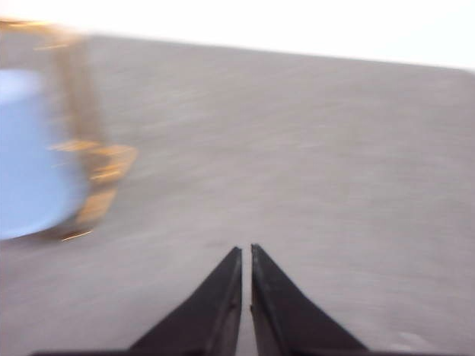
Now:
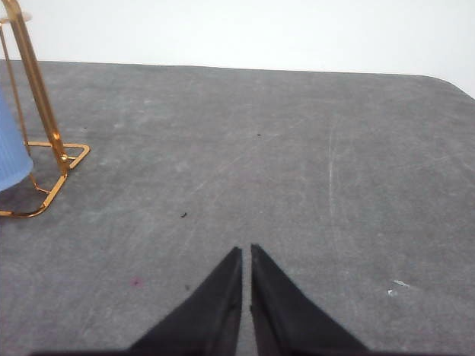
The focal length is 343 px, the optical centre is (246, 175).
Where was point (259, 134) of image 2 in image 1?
[295, 143]
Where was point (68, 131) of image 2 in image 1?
[113, 130]
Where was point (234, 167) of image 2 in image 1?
[268, 186]
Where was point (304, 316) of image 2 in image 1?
on the gripper
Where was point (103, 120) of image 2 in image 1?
[145, 117]
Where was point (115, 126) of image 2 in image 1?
[156, 126]
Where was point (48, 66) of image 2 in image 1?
[91, 41]
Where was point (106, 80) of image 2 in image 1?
[148, 63]
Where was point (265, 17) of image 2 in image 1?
[313, 0]
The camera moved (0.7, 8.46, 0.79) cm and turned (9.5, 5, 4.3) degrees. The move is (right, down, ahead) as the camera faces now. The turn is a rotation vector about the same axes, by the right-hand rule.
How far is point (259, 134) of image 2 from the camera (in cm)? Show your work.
In image 1: (295, 143)
Lens distortion: small
With the camera's turn undone = (295, 143) rotated by (-9.5, -5, -4.3) degrees = (264, 198)
Parallax in y = 198 - 134 = 64 px
Pixels from centre = 198 - 175 = 23 px
Depth = (focal length × move down - pixels from centre × move ahead) / parallax = (343 × 8.46 - 23 × 0.79) / 64 = (2901.78 - 18.17) / 64 = 2883.61 / 64 = 45.1 cm
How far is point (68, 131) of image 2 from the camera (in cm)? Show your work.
In image 1: (113, 130)
Lens distortion: small
With the camera's turn undone = (113, 130) rotated by (-9.5, -5, -4.3) degrees = (77, 198)
Parallax in y = 198 - 131 = 67 px
Pixels from centre = 198 - 175 = 23 px
Depth = (focal length × move down - pixels from centre × move ahead) / parallax = (343 × 8.46 - 23 × 0.79) / 67 = (2901.78 - 18.17) / 67 = 2883.61 / 67 = 43.0 cm
